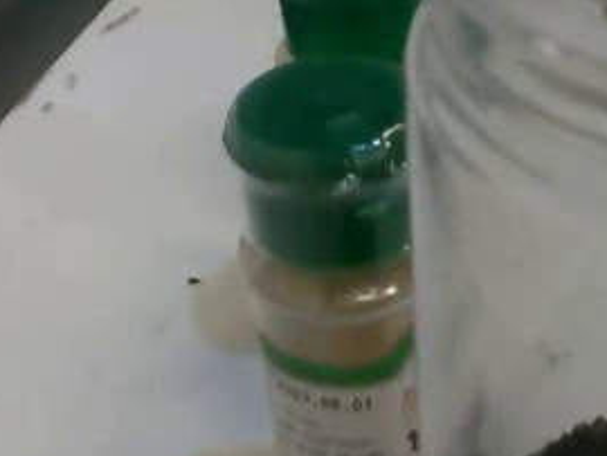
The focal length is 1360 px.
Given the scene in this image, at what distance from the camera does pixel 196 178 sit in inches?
15.90

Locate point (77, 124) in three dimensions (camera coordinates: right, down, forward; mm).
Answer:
(-70, -32, 433)

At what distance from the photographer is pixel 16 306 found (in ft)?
1.200

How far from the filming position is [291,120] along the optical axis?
0.770 feet

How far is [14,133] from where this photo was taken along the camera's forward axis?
432mm

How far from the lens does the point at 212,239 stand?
1.248 feet

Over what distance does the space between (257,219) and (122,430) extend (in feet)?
0.343

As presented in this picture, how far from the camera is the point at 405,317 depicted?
0.252 m

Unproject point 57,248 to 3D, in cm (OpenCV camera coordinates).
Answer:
(-6.8, 0.6, 38.4)

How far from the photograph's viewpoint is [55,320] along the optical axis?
1.181ft

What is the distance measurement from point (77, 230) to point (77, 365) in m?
0.057

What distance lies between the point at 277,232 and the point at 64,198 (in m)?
0.177

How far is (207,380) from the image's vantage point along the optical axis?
336 millimetres

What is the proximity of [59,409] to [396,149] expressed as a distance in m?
0.140

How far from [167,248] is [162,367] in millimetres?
47

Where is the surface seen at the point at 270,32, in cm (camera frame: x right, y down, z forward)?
(-1.1, -6.6, 46.6)

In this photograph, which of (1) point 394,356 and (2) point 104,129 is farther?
(2) point 104,129

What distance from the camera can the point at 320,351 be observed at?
25.2 centimetres

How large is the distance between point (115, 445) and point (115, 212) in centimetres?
9.3

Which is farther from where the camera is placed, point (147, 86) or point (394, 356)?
point (147, 86)
